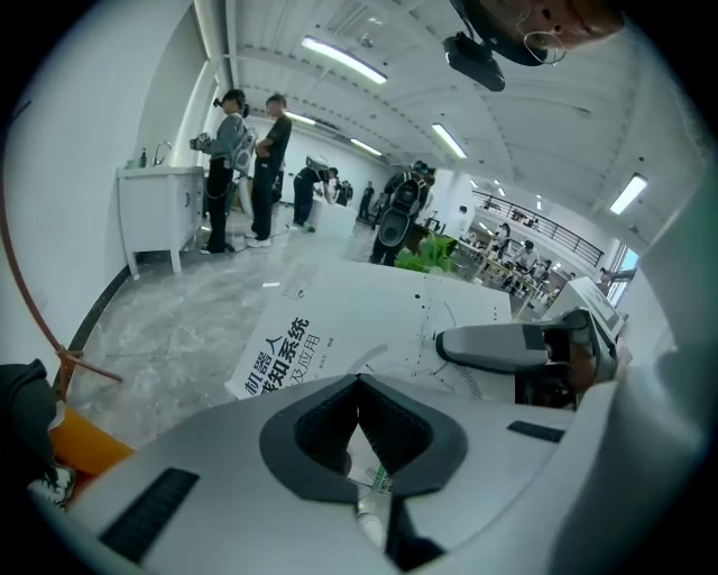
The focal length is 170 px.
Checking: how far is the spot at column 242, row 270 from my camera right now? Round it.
approximately 131 cm
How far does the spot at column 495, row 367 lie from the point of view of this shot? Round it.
approximately 9 cm
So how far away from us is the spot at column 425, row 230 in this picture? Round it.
approximately 220 cm
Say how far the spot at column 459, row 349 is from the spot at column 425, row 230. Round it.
approximately 243 cm
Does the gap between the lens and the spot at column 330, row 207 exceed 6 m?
no
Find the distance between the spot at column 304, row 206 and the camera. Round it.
approximately 291 cm
